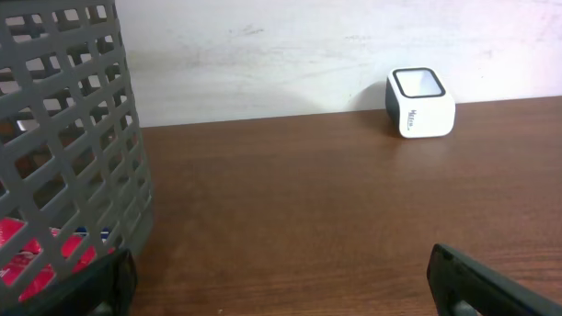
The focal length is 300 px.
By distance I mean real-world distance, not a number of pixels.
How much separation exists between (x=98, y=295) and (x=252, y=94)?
21.65 inches

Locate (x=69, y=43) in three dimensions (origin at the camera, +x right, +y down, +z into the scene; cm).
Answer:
(-14.1, -7.6, 19.8)

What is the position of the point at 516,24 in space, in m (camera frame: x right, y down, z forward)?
(0.434, -0.246, 0.537)

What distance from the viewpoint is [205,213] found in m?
0.38

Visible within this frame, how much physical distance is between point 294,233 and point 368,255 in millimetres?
82

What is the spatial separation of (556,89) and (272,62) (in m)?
0.59

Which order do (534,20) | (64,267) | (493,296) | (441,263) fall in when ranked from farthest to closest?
(534,20)
(64,267)
(441,263)
(493,296)

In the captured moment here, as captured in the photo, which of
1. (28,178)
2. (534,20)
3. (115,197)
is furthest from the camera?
(534,20)

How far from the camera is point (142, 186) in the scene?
323 millimetres

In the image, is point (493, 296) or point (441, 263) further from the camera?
point (441, 263)

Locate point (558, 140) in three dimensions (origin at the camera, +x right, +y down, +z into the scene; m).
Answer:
(0.439, -0.028, 0.460)

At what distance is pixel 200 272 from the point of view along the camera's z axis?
299 mm

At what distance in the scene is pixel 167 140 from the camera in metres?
0.56

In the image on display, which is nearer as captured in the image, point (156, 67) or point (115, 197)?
point (115, 197)

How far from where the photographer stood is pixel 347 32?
54.4 cm

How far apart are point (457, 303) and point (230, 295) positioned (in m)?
0.23

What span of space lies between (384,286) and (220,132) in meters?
0.41

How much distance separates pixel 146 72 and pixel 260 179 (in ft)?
1.11

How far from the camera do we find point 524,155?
0.43m

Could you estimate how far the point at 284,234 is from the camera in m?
0.34

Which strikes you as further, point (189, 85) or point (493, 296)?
point (189, 85)

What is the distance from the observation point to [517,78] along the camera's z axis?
0.59 metres

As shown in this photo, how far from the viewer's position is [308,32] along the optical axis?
543mm
